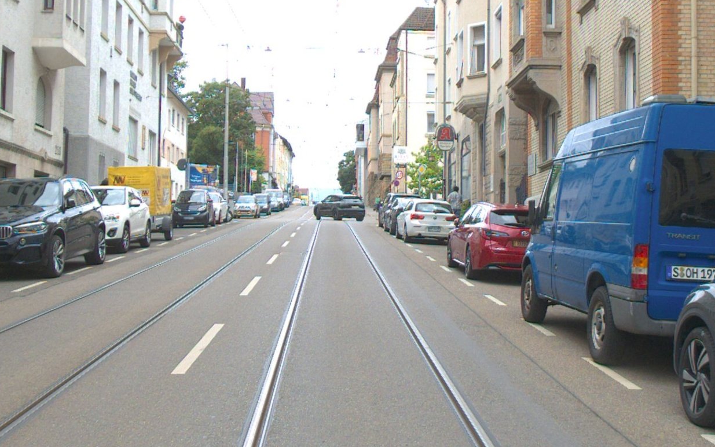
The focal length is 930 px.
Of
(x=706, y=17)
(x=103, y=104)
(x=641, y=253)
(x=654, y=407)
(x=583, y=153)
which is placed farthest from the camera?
(x=103, y=104)

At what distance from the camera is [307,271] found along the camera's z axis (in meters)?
18.4

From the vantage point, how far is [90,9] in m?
34.6

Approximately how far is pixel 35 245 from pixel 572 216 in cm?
952

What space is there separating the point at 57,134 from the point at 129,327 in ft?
70.1

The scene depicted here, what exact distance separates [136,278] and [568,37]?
13137 mm

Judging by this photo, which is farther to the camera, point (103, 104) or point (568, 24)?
point (103, 104)

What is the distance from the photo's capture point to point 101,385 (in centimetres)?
739

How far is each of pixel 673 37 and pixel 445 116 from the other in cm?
3152

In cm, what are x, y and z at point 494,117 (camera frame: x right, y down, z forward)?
(512, -380, 3491)

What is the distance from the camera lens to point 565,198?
10.6 meters

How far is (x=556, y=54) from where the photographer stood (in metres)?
24.7

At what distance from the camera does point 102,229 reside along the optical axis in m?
19.4

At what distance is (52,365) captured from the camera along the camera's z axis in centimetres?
820

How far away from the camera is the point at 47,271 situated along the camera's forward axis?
52.5 ft

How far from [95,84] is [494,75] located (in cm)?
1505

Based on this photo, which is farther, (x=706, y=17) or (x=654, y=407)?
(x=706, y=17)

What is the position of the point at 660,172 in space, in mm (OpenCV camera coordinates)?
(2629, -423, 8118)

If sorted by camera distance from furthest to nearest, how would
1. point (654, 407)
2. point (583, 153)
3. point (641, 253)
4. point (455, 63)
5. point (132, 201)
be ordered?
point (455, 63) > point (132, 201) > point (583, 153) > point (641, 253) > point (654, 407)

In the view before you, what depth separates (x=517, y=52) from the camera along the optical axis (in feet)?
87.1

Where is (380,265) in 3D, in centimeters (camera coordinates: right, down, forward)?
(50, 86, 2014)

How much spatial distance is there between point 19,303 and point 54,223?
369 centimetres

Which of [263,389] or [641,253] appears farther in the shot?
[641,253]
